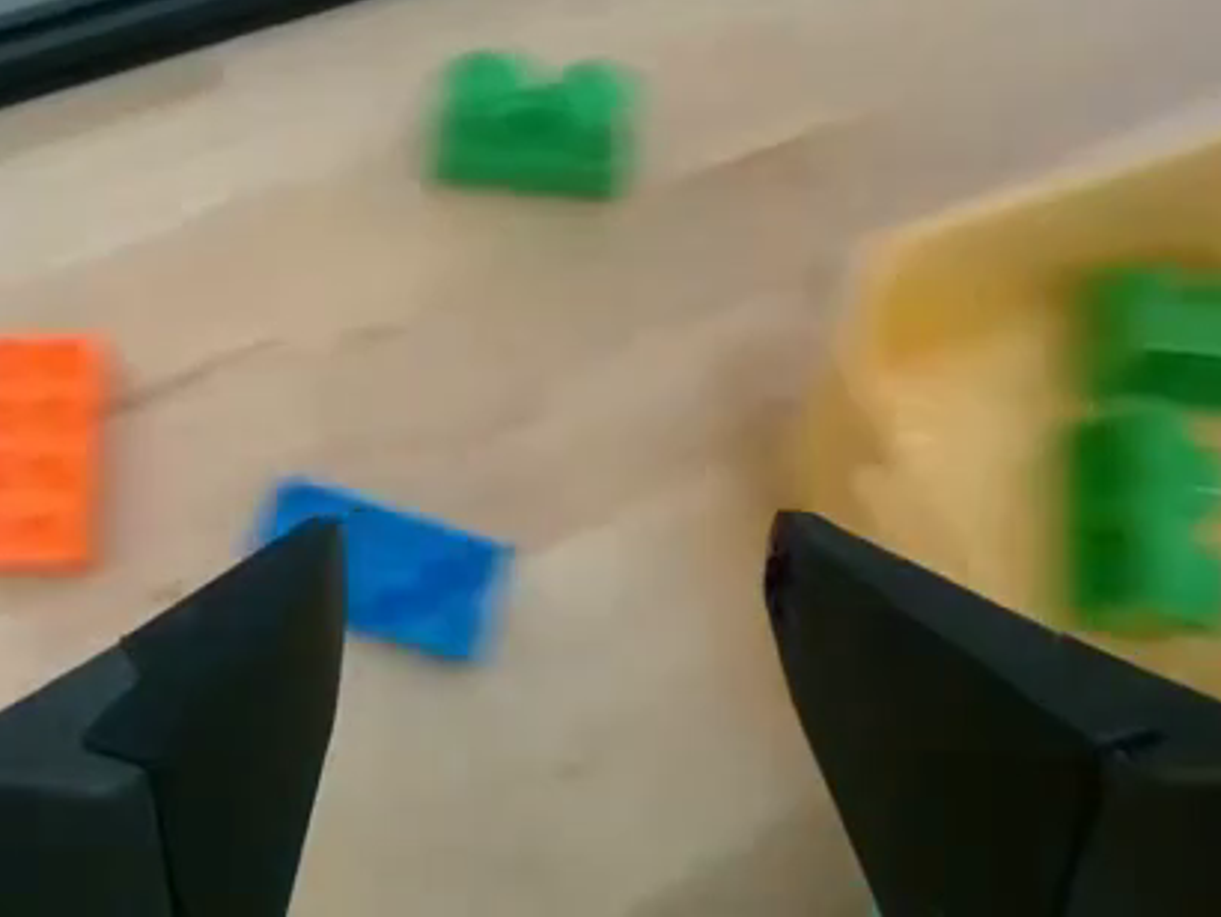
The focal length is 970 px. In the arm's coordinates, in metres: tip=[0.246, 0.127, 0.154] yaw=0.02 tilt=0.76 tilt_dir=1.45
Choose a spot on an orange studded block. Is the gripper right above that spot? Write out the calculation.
Orange studded block: at (28, 459)
Going straight down, the gripper lands at: (433, 702)
Offset right in the image ≈ -0.113 m
Offset up in the image ≈ 0.060 m
Image right, in the arm's axes = (cos(yaw), sin(yaw)) = (cos(0.02), sin(0.02)) = (1.000, 0.020)
Image up, in the arm's axes = (-sin(yaw), cos(yaw)) = (-0.020, 1.000)
Move = offset right × image right + offset up × image up = -0.113 × (1.000, 0.020) + 0.060 × (-0.020, 1.000) = (-0.114, 0.058) m
New position = tip + move = (0.246, 0.127) + (-0.114, 0.058) = (0.132, 0.185) m
Length of the move = √((-0.114)² + 0.058²) = 0.128 m
Lined up (within 0.02 m)? 0.128 ≥ 0.02, so no
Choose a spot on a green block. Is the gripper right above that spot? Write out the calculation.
Green block: at (531, 129)
Going straight down, the gripper lands at: (433, 702)
Offset right in the image ≈ 0.026 m
Offset up in the image ≈ 0.171 m
Image right, in the arm's axes = (cos(yaw), sin(yaw)) = (cos(0.02), sin(0.02)) = (1.000, 0.020)
Image up, in the arm's axes = (-sin(yaw), cos(yaw)) = (-0.020, 1.000)
Move = offset right × image right + offset up × image up = 0.026 × (1.000, 0.020) + 0.171 × (-0.020, 1.000) = (0.023, 0.172) m
New position = tip + move = (0.246, 0.127) + (0.023, 0.172) = (0.269, 0.299) m
Length of the move = √(0.023² + 0.172²) = 0.174 m
Lined up (within 0.02 m)? 0.174 ≥ 0.02, so no
